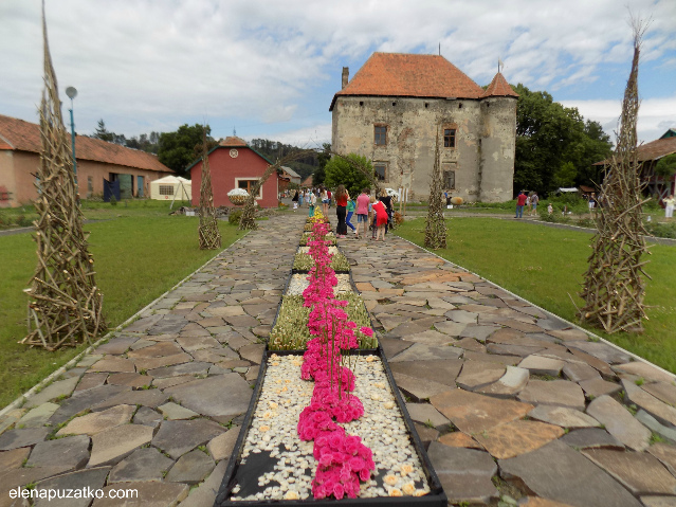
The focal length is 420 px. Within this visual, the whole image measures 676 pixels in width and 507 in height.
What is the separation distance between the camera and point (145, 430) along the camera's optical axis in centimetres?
291

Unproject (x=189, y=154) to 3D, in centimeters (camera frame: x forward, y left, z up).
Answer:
(4704, 1652, 1110)

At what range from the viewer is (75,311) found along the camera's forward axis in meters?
4.48

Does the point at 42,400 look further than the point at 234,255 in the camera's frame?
No

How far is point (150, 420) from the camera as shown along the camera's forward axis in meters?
3.03

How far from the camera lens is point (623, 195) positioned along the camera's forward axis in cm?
468

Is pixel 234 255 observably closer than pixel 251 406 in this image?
No

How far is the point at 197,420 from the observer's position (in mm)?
3040

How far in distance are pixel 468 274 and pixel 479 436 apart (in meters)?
5.37

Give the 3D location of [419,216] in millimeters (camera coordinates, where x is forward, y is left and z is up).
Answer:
(23927, -4623, 2102)

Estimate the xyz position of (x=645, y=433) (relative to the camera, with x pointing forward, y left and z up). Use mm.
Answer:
(2883, -2103, -1228)

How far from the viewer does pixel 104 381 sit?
365 cm

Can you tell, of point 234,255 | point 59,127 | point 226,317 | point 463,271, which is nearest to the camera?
point 59,127

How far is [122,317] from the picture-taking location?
5458 millimetres

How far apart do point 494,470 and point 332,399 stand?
3.57 feet

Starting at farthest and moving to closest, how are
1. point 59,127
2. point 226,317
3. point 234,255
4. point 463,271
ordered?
point 234,255 > point 463,271 > point 226,317 > point 59,127

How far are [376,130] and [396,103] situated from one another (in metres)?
2.72

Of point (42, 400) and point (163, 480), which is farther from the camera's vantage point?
point (42, 400)

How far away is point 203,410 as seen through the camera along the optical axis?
319 cm

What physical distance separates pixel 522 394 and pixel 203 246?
378 inches

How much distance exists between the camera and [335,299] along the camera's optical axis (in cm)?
561

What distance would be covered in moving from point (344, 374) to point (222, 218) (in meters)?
21.2

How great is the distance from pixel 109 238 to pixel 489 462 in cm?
1356
